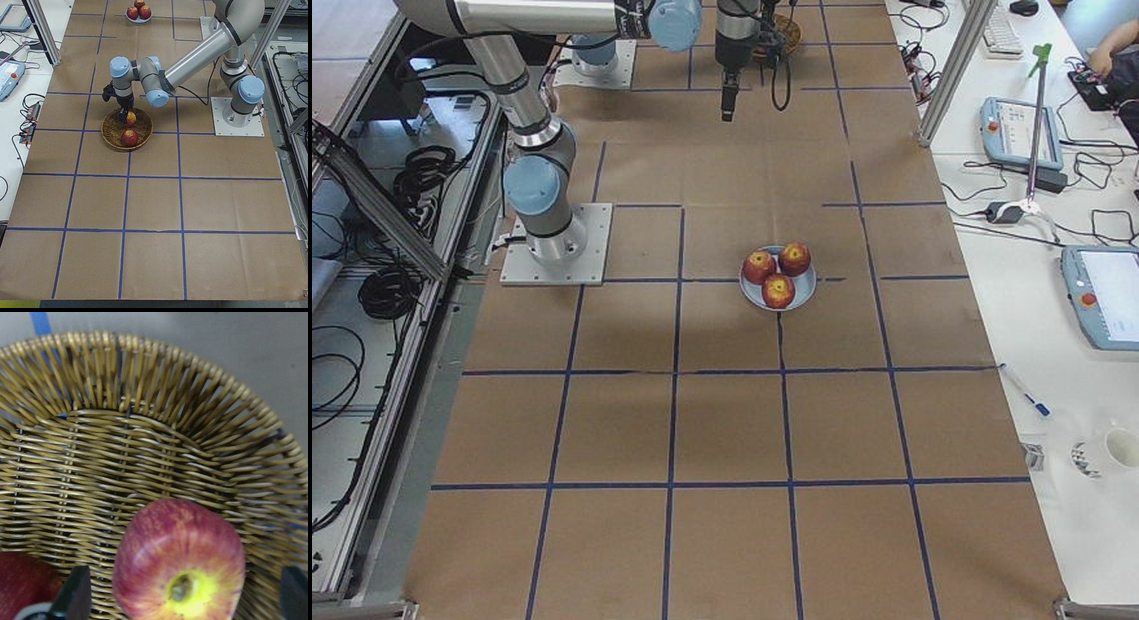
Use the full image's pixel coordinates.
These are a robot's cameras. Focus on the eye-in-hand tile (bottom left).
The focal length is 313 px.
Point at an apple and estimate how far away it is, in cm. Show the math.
Location: (178, 569)
Endpoints: (114, 565), (245, 565)
Apparent span = 245 - 114 = 131 px
Physical span ≈ 6.9 cm
Distance from the camera = focal length × physical span / apparent span = 313 × 6.9 / 131 = 16.5 cm
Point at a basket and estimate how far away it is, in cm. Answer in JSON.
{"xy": [137, 392], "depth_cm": 18.3}
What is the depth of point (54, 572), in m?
0.20
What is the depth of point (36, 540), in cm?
22.4
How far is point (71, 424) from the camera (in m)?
0.20
